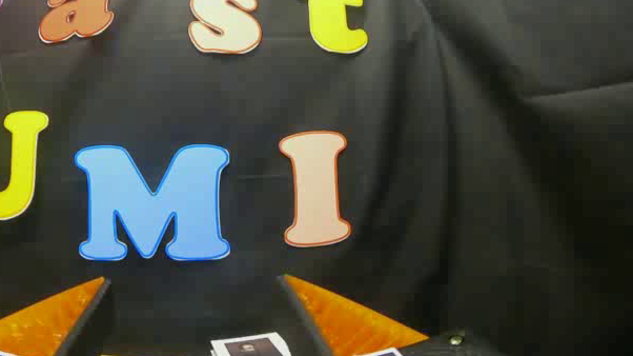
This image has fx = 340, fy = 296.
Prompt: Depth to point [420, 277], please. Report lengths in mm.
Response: 915

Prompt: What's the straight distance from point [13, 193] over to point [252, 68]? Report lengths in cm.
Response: 70.8

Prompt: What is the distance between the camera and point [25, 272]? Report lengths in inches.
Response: 24.1

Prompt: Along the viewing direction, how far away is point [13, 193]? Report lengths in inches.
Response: 23.6

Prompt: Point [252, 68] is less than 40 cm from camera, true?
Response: no

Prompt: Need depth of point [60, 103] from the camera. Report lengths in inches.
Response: 25.1

